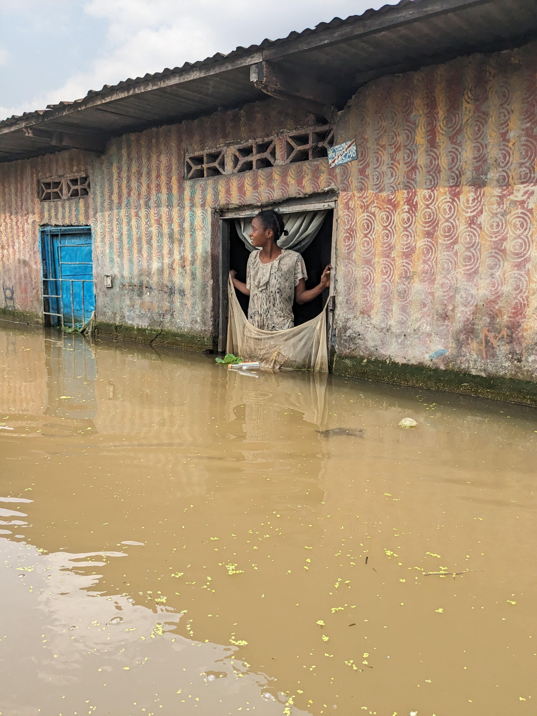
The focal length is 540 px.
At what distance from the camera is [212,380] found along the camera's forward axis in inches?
223

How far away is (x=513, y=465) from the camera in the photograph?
10.9ft

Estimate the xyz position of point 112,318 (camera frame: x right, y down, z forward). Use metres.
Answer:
(-2.61, -0.66, 9.05)

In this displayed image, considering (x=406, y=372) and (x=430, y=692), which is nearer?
(x=430, y=692)

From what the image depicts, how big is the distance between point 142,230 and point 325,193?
11.2ft

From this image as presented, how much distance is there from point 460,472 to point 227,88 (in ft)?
16.9

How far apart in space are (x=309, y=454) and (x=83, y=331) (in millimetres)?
7100

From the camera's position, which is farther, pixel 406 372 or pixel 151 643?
pixel 406 372

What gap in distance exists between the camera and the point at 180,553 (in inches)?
86.4

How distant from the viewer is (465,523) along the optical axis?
2.54 m

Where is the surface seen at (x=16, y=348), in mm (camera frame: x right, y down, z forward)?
(-3499, -135, 7523)

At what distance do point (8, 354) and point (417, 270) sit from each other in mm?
5158

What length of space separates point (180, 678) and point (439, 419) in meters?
3.25

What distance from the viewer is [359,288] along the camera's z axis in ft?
19.3

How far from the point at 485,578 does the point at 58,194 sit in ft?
32.0

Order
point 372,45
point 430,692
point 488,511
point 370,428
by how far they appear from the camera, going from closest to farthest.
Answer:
1. point 430,692
2. point 488,511
3. point 370,428
4. point 372,45

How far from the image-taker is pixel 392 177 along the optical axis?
5488 mm

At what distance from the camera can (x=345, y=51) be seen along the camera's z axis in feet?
16.7

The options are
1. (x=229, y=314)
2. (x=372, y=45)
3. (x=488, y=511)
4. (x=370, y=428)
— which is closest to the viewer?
(x=488, y=511)

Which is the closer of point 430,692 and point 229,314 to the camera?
point 430,692

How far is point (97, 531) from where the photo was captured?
7.72 feet

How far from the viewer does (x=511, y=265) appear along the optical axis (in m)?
4.79

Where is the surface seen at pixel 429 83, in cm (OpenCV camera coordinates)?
(153, -261, 514)
